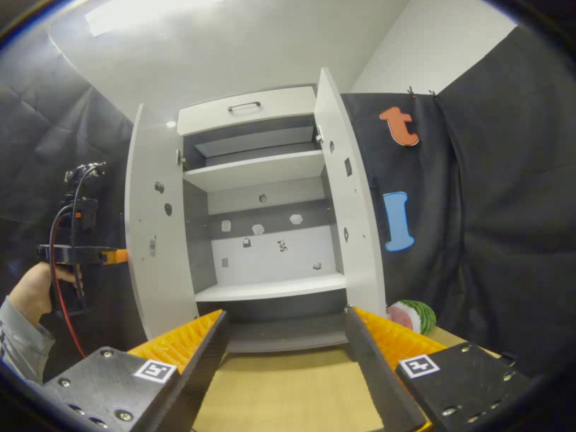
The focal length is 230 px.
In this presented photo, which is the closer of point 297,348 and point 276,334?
point 297,348

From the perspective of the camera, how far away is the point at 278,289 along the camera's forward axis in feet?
2.154

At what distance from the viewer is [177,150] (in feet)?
2.098

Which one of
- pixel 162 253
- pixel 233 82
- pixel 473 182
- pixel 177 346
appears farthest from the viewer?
pixel 233 82

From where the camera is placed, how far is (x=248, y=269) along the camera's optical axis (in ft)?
3.012

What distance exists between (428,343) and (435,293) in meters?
1.200

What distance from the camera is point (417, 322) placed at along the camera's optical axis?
0.618 metres

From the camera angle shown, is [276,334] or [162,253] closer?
[162,253]

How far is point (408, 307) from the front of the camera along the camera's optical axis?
0.681 m

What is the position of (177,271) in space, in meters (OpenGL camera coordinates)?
(-0.296, -0.168, -0.543)

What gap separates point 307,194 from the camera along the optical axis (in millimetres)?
951

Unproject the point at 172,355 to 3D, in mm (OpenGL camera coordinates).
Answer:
(-58, -80, -83)

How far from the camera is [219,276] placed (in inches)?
35.85

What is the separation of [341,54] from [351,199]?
2291 mm

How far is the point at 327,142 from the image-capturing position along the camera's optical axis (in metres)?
0.568

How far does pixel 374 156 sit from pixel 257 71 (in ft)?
5.743

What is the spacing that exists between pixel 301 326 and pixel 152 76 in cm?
252.5

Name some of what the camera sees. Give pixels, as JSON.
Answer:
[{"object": "wooden floor", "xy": [283, 398]}]
